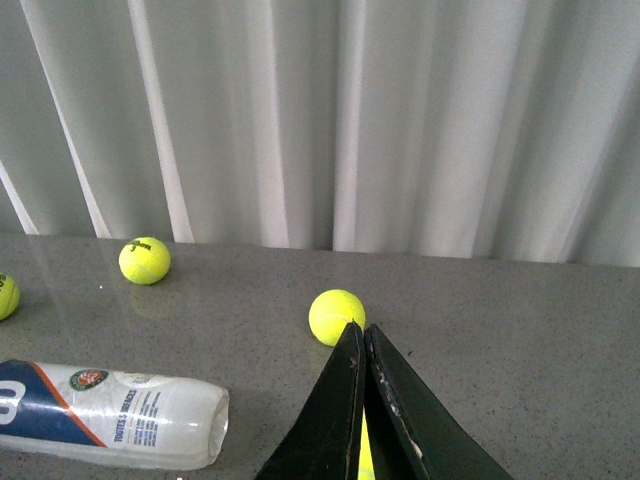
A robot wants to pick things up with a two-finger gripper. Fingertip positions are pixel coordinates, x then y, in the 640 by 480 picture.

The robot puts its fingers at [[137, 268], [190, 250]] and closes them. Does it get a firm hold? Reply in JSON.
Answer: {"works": false, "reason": "finger_hits_object"}

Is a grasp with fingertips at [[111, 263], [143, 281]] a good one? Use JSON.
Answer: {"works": false, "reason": "slips"}

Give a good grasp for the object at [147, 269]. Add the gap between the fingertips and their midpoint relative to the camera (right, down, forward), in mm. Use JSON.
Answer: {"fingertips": [[113, 264], [175, 259]], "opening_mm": 87, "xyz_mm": [-256, 25, 580]}

